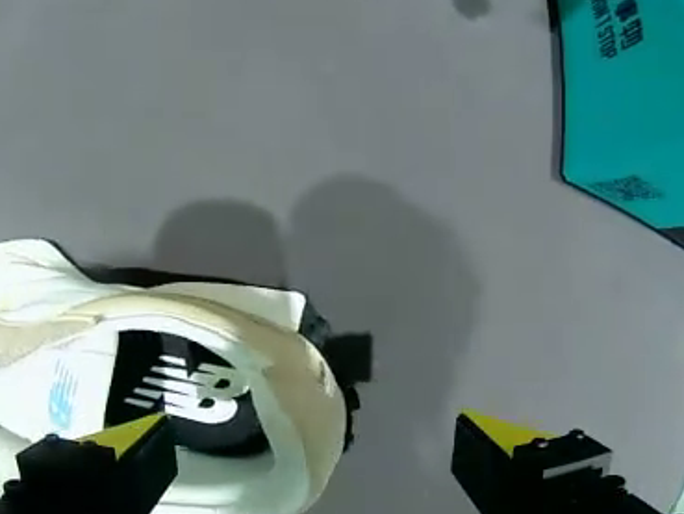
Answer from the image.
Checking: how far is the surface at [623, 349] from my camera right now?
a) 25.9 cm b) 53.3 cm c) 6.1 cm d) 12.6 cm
a
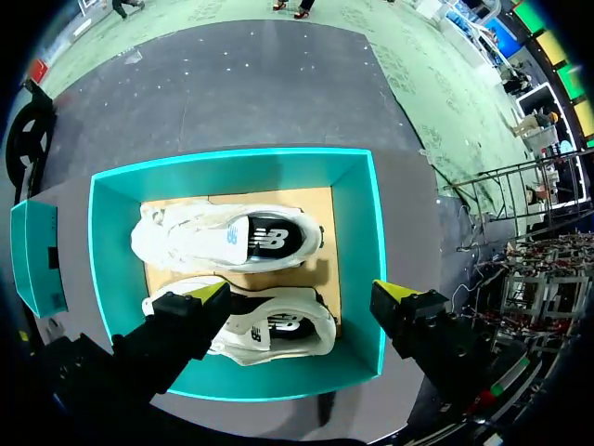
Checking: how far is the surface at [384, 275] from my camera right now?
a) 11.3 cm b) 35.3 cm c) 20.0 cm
c
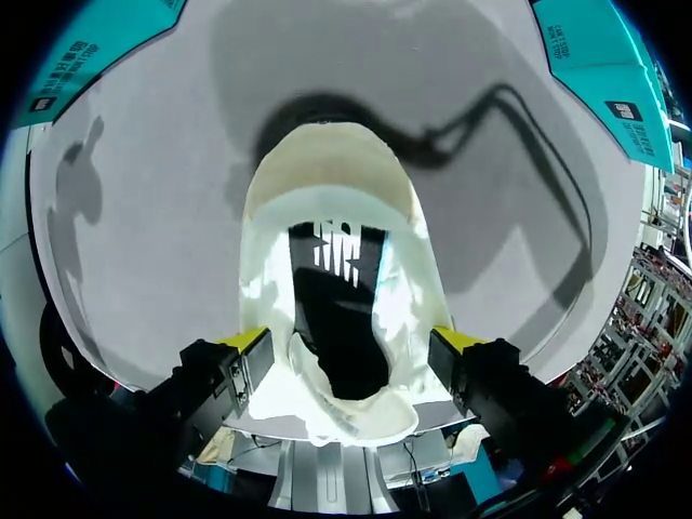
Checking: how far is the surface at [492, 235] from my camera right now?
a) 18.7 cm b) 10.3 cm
a
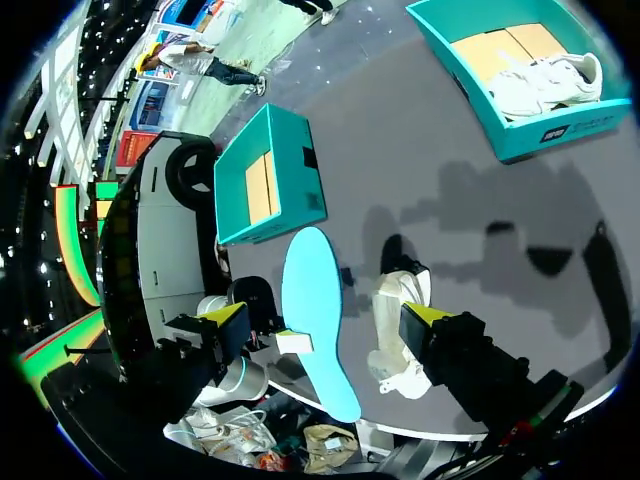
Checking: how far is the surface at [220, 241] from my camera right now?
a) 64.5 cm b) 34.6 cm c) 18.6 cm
a
